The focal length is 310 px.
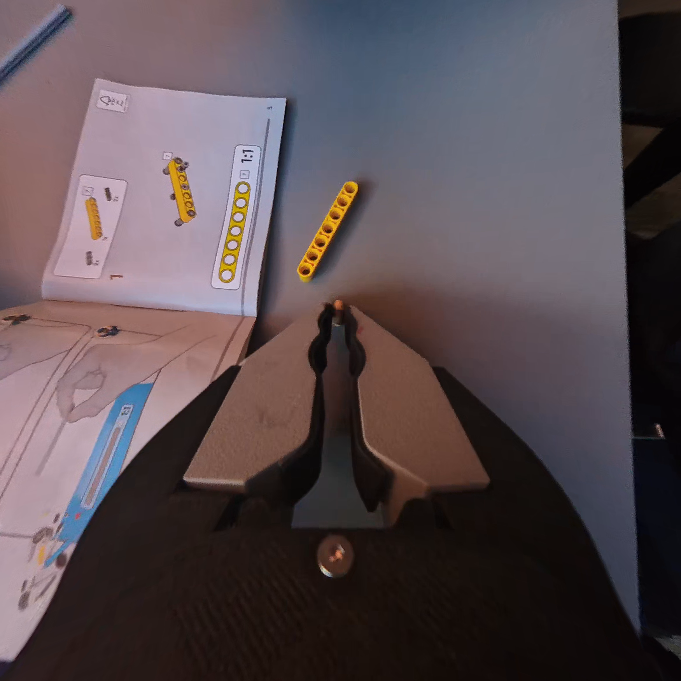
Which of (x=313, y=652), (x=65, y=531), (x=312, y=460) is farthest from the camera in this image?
(x=65, y=531)

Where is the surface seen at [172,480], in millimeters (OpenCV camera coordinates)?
(-35, 29, 64)

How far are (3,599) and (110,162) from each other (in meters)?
0.180

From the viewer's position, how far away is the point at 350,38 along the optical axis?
0.177m

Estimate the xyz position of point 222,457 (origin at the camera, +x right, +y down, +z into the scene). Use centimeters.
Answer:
(-2.6, 2.6, 6.9)

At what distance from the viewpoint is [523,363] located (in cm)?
15.4

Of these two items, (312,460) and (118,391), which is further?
(118,391)

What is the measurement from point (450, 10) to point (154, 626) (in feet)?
0.933

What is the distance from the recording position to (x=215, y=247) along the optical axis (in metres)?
0.152

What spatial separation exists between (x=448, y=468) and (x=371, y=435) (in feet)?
0.059

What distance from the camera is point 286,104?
0.546 feet

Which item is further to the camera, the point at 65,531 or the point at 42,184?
the point at 42,184

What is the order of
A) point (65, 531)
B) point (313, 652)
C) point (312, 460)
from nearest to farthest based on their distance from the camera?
point (313, 652), point (312, 460), point (65, 531)

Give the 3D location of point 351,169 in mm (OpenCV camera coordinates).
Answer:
(5, -91, 166)

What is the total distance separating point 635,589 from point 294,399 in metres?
0.181

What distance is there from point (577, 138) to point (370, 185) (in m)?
0.119

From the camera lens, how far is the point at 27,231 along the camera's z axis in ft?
0.508

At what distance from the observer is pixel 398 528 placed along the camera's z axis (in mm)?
57

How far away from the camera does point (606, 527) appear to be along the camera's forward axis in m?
0.145

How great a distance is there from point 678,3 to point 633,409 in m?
1.867

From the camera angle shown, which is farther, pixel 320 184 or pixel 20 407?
pixel 320 184

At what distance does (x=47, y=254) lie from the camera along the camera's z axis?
0.154m

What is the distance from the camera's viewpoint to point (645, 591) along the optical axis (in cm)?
18.2
